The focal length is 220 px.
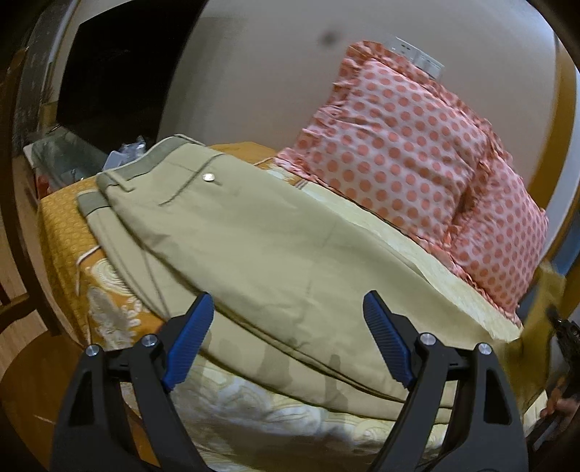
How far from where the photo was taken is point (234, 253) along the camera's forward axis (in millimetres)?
177

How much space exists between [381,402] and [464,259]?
0.53m

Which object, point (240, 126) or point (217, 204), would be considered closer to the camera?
point (217, 204)

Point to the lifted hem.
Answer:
(544, 316)

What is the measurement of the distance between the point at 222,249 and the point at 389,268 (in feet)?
0.61

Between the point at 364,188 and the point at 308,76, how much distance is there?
38.0cm

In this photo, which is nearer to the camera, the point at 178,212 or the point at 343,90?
the point at 178,212

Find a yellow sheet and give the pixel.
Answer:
[254,403]

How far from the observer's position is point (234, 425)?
0.324ft

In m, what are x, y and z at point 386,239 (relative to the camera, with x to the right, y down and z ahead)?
(0.190, 0.003, 0.405)

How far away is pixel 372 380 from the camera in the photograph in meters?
0.14

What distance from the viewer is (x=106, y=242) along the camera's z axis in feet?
0.44

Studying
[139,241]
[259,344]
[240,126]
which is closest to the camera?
[259,344]

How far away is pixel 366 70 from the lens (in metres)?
0.44

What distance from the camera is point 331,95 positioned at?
53.1cm

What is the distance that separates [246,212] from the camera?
0.720 feet

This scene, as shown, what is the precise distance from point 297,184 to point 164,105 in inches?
19.69

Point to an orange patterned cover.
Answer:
(65, 222)

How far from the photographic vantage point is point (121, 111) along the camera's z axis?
45.0 centimetres

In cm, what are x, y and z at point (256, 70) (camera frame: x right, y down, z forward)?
(-10.5, -52.3, 54.8)
